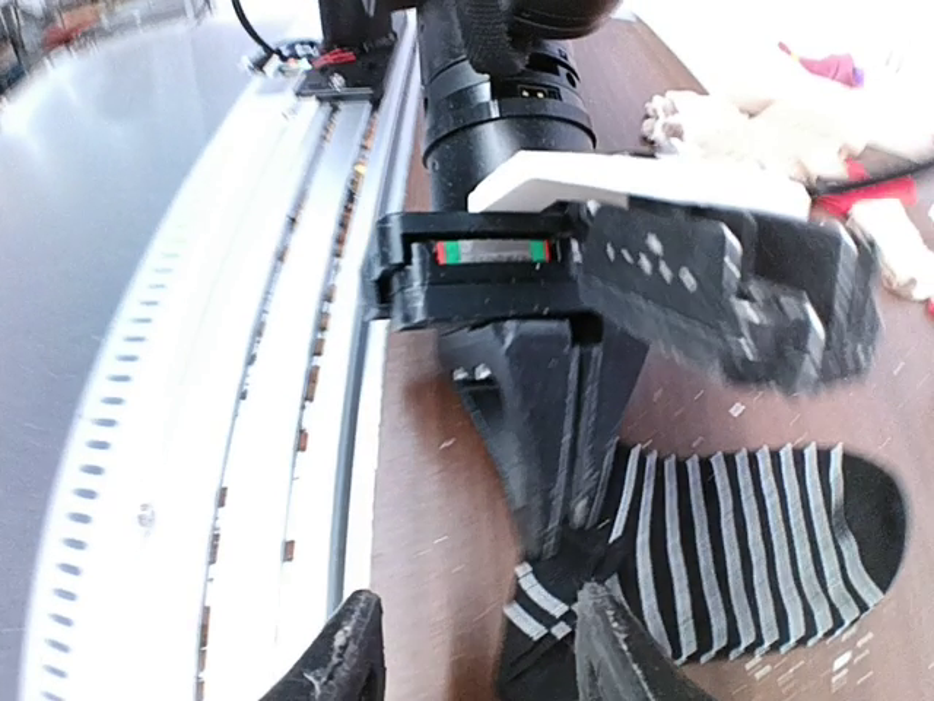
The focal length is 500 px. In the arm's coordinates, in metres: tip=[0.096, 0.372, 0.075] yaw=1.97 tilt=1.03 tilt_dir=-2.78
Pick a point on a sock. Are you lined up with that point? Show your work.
Sock: at (740, 554)
Spot straight below the gripper: (472, 629)
Error right in the picture ≈ 0.102 m
Error up in the picture ≈ 0.018 m
Picture right, in the arm's axes = (cos(yaw), sin(yaw)) = (cos(1.97), sin(1.97)) = (-0.389, 0.921)
Picture up, in the arm's axes = (-sin(yaw), cos(yaw)) = (-0.921, -0.389)
Move = error right · picture right + error up · picture up = 0.102 · (-0.389, 0.921) + 0.018 · (-0.921, -0.389) = (-0.056, 0.087) m
New position = tip + move = (0.096, 0.372) + (-0.056, 0.087) = (0.040, 0.459) m
Length of the move = √((-0.056)² + 0.087²) = 0.103 m
Lined up (within 0.02 m)? 0.103 ≥ 0.02, so no
